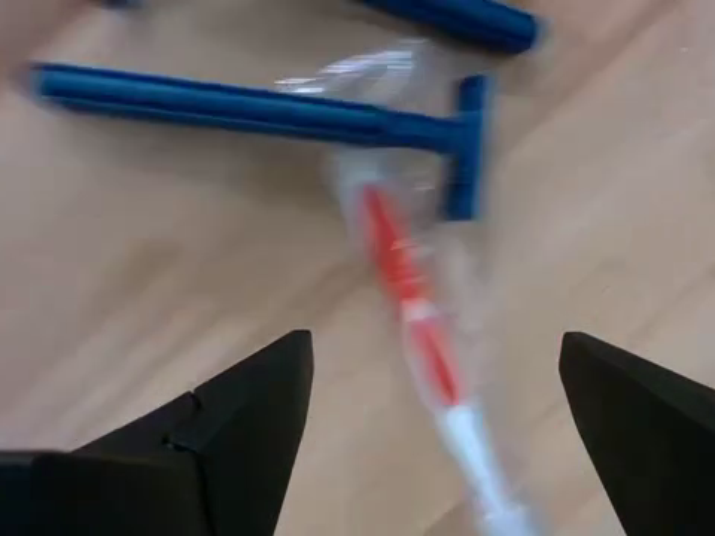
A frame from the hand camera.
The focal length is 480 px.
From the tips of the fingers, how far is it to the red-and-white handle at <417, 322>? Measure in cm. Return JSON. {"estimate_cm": 4.1}
